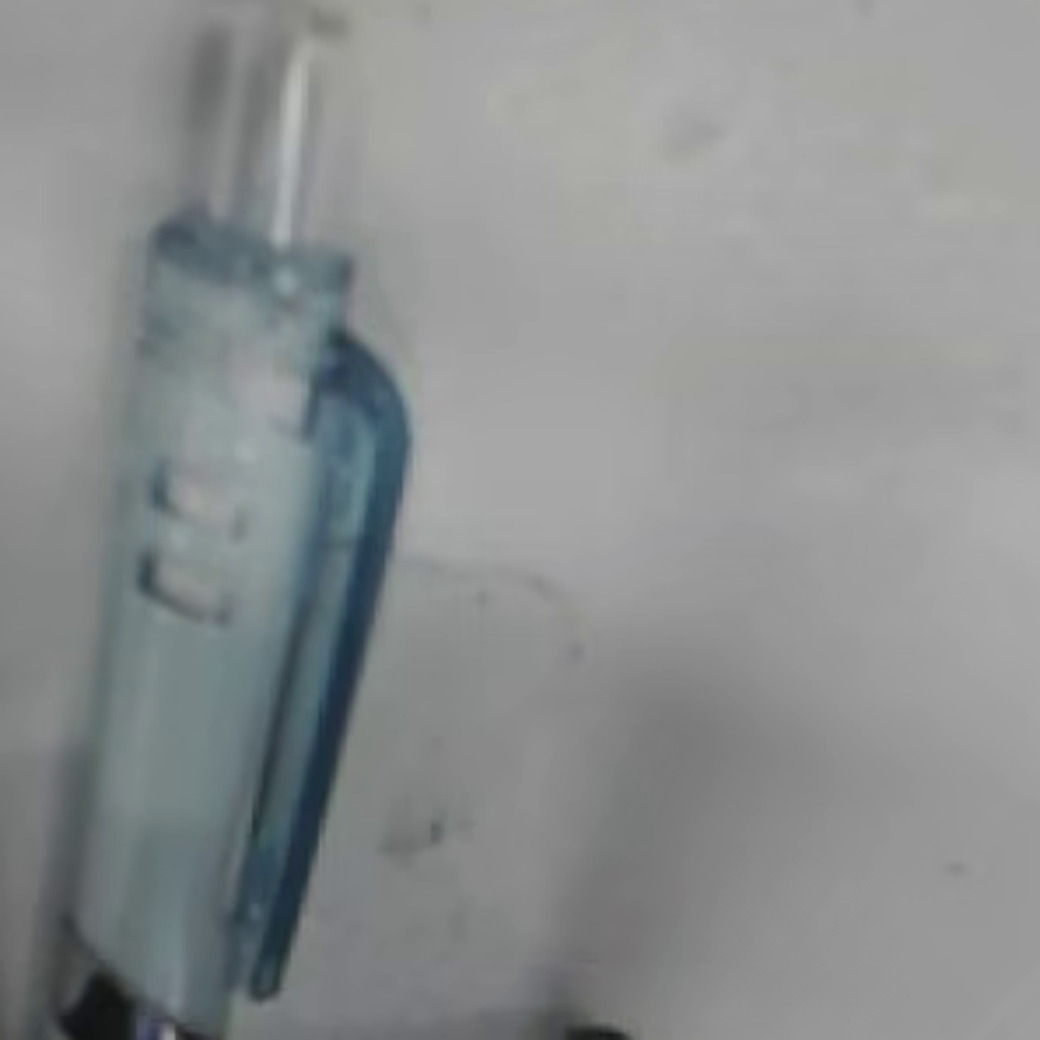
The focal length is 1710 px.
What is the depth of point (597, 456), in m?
0.10
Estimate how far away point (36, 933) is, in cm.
11.5
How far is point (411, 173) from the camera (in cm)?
9.4
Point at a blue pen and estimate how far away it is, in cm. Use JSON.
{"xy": [267, 449], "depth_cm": 9.4}
